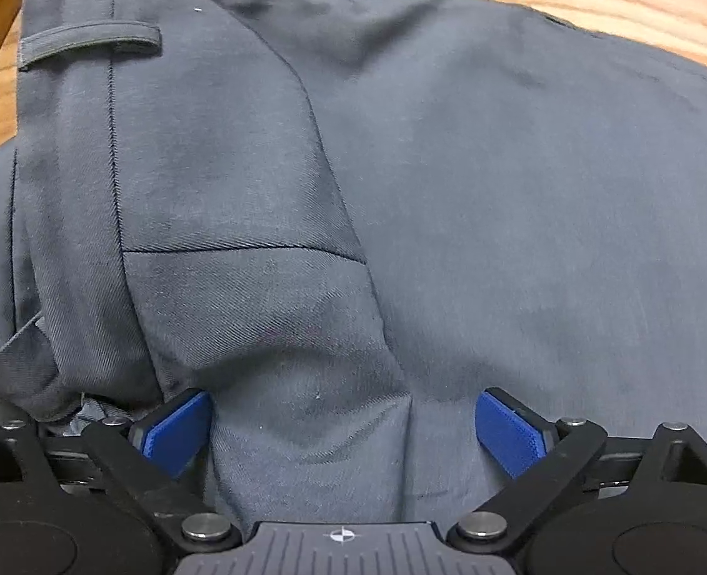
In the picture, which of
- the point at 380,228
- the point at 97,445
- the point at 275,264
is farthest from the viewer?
the point at 380,228

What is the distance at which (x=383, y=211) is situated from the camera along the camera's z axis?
0.171m

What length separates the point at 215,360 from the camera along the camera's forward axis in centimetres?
12.5

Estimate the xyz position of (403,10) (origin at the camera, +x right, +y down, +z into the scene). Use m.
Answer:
(0.024, -0.130, 0.192)

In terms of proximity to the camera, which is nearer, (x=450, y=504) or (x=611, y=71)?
(x=450, y=504)

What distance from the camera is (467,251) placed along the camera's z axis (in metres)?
0.168

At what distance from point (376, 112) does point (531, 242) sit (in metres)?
0.081

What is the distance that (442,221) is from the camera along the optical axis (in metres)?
0.171

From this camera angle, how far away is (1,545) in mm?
45

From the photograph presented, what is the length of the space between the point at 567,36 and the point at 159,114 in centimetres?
20.5

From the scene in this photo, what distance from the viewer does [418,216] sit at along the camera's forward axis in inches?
6.74

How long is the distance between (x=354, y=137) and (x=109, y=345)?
0.119 m

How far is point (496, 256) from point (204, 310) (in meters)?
0.105

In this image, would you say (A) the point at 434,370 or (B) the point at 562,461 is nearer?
(B) the point at 562,461

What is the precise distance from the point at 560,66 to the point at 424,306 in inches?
5.64

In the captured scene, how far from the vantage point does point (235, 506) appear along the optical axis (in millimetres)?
125

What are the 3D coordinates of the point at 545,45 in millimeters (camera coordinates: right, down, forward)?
(97, -121, 198)

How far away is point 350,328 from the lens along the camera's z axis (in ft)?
0.434

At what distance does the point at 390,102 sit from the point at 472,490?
15.2 cm

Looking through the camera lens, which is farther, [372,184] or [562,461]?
[372,184]

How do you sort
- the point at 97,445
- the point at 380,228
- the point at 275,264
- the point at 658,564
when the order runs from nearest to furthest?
the point at 658,564 → the point at 97,445 → the point at 275,264 → the point at 380,228

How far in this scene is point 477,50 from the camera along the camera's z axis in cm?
19.1

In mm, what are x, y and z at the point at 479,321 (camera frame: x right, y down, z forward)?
(45, 12, 161)
